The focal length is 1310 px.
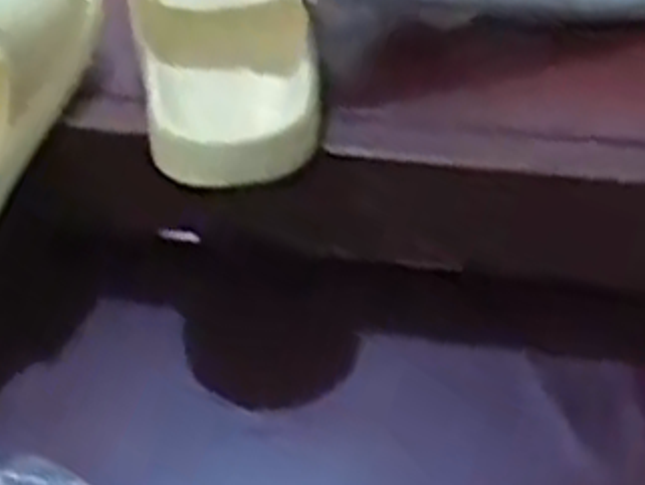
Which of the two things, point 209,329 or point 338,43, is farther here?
point 338,43

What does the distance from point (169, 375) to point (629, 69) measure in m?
0.289

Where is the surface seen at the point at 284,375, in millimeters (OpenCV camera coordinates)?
(-21, 75, 738)

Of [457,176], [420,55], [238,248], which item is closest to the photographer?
[457,176]

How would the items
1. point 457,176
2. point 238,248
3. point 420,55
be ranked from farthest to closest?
point 420,55
point 238,248
point 457,176

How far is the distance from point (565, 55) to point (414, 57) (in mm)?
93

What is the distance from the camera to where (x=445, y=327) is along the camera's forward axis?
0.705 metres

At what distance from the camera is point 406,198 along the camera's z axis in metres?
0.651

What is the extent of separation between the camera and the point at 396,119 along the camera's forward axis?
26.96 inches

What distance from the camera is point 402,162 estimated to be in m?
0.636

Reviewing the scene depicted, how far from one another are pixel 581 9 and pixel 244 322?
0.254 m

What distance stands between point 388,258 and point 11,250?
0.653ft

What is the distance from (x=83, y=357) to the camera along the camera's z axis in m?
0.658

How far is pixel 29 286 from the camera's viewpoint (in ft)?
2.283

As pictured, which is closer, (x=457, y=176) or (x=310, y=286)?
(x=457, y=176)

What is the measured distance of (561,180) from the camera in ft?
2.030

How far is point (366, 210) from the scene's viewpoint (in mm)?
664

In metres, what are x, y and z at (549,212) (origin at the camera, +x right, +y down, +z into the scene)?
(0.109, -0.015, 0.633)

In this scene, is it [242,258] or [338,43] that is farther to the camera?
[338,43]

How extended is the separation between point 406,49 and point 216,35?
0.382ft

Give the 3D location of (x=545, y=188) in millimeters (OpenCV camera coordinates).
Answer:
(106, -26, 624)

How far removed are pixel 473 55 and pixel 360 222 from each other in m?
0.158

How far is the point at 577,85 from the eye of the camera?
2.268ft
